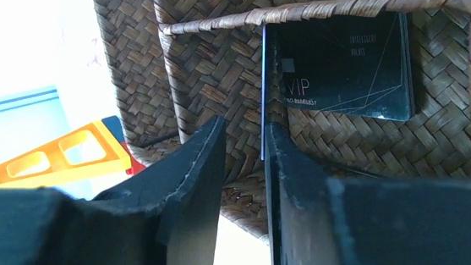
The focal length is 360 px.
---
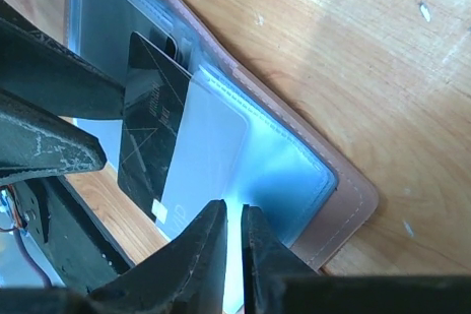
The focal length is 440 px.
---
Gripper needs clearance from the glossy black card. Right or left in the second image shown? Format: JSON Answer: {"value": "right"}
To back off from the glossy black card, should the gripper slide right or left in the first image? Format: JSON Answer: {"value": "left"}
